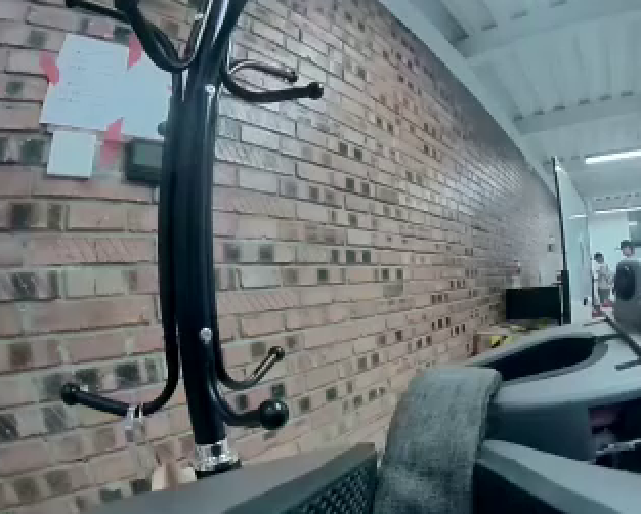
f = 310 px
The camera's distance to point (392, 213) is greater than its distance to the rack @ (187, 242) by 888 mm.
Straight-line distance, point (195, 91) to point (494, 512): 390 mm.
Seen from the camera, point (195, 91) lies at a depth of 307 mm.
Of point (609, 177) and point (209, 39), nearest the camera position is point (209, 39).
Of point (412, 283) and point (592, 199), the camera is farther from point (592, 199).
